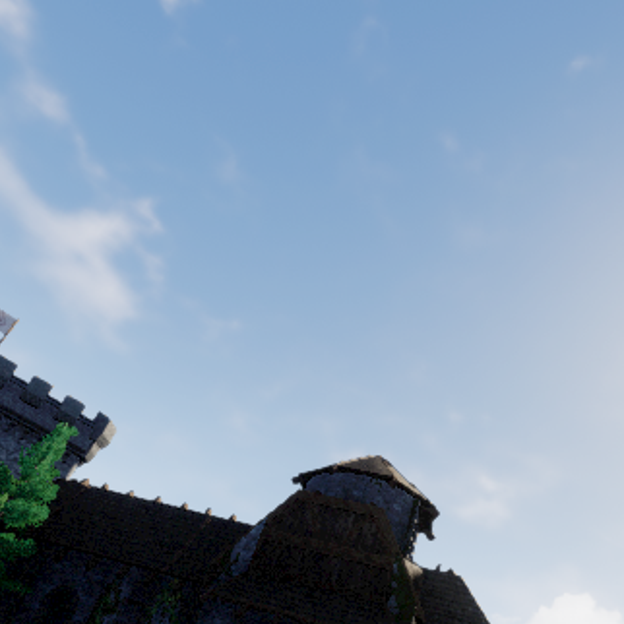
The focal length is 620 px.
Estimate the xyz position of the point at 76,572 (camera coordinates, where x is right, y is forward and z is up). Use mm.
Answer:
(-8824, 23025, -10093)

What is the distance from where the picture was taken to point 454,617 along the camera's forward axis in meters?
20.5

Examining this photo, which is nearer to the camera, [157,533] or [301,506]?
[301,506]

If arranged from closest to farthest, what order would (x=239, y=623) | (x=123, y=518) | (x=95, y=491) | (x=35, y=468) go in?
(x=239, y=623)
(x=35, y=468)
(x=123, y=518)
(x=95, y=491)

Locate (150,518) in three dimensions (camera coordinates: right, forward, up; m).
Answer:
(-6.61, 25.22, -8.80)

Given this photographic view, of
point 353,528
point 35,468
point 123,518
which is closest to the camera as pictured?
point 353,528

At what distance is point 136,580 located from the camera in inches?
886

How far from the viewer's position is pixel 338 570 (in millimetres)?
18963

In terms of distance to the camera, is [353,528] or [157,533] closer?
[353,528]

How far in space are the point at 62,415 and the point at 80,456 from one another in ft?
10.0

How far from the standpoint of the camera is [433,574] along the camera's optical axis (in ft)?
74.2

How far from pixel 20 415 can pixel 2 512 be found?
2119 centimetres

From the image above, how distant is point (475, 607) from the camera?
21.0 metres

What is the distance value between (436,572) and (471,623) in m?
2.66

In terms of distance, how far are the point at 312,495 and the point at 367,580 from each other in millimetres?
3434

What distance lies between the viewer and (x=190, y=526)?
24853mm

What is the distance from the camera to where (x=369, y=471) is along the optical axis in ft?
80.2

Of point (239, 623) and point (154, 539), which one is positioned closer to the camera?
point (239, 623)

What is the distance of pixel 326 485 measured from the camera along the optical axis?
2495 centimetres

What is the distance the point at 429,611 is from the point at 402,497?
4.76 metres

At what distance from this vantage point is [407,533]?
77.9 feet

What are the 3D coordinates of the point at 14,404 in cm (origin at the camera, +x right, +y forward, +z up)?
(-1959, 4177, -663)

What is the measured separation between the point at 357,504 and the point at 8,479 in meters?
12.6
